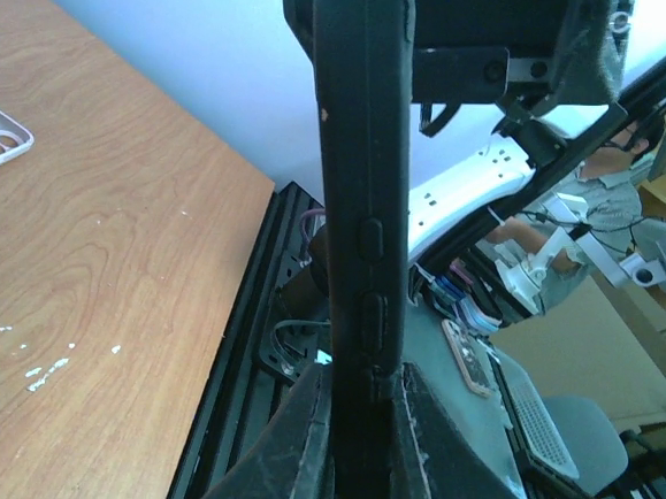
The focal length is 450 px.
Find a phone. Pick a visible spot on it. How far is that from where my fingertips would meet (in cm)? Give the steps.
Where the fingertips would meet: pixel (360, 391), depth ~ 9.5 cm
Phone: pixel (466, 357), depth ~ 82.2 cm
Ahead = object depth - fingertip depth = 82.2 - 9.5 = 72.7 cm
Right of the fingertips ~ 20.4 cm
Down from the fingertips ~ 20.3 cm
Straight-line distance = sqrt(ahead**2 + right**2 + down**2) = sqrt(72.7**2 + 20.4**2 + 20.3**2) = 78.2 cm
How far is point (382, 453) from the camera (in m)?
0.080
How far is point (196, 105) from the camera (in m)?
0.716
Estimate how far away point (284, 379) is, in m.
0.449
